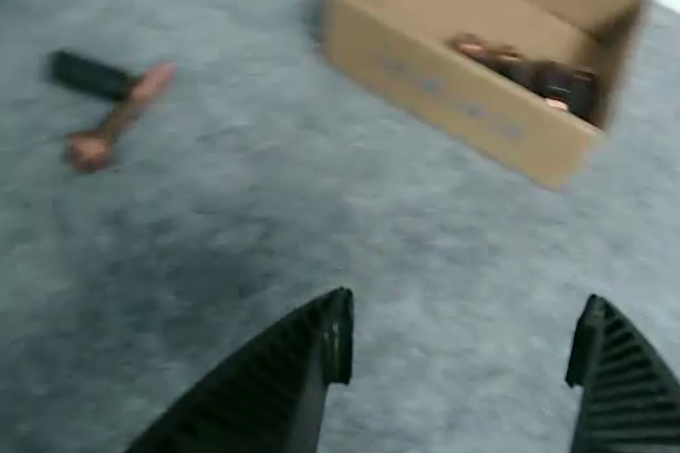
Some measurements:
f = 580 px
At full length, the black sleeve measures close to 3.9 cm.
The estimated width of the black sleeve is 1.7 cm.
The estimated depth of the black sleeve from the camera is 27.3 cm.
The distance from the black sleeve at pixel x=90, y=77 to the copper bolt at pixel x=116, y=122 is 2.6 cm.
